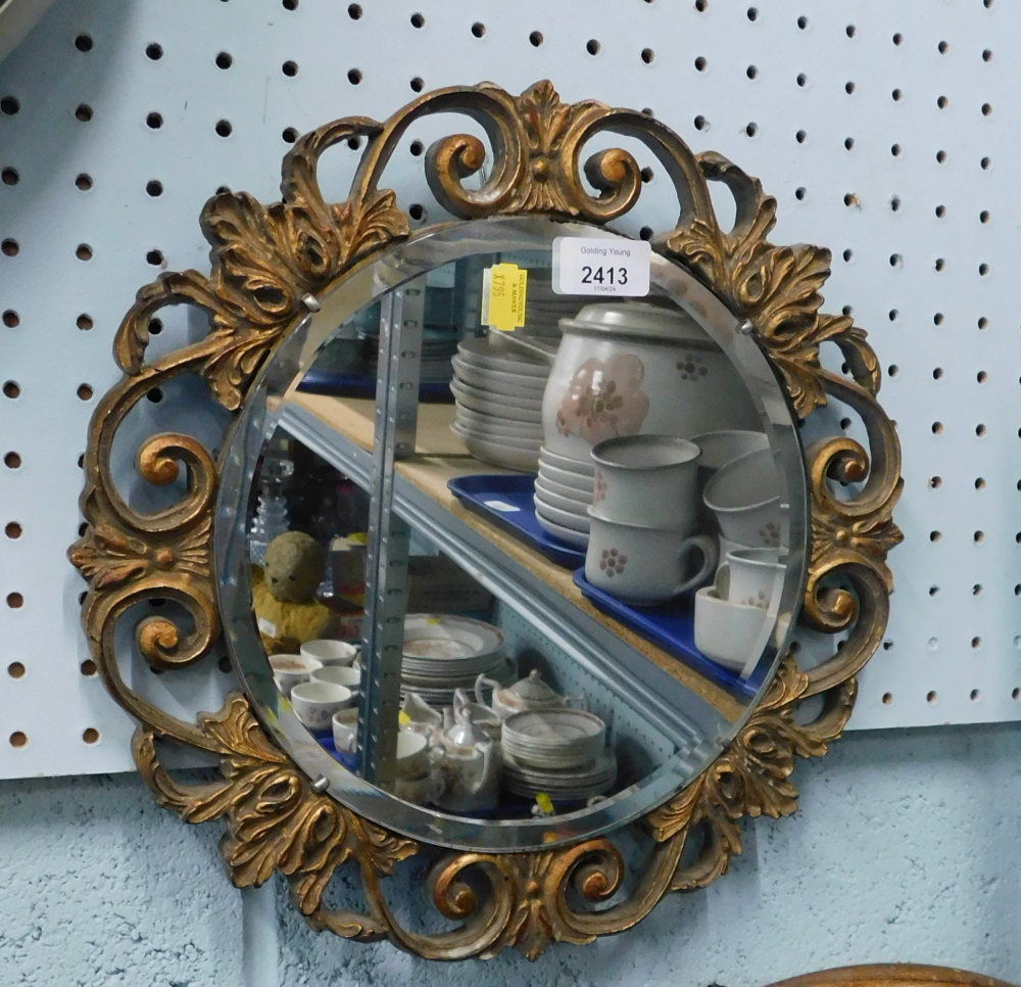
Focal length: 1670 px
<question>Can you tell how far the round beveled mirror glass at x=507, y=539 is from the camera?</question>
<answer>roughly 624 mm</answer>
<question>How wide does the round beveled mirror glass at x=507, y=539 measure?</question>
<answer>roughly 235 mm</answer>
